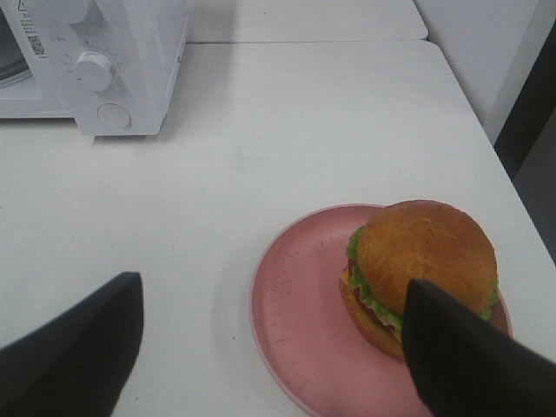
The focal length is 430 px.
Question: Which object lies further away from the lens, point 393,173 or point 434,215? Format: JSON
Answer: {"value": "point 393,173"}

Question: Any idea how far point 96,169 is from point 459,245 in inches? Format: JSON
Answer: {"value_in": 15.7}

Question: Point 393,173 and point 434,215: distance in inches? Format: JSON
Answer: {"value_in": 7.2}

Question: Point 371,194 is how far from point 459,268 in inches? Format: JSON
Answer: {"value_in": 7.4}

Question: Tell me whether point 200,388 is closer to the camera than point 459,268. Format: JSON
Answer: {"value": false}

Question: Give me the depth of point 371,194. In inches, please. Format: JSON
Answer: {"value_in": 18.2}

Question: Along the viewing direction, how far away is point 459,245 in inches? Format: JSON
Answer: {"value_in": 11.4}

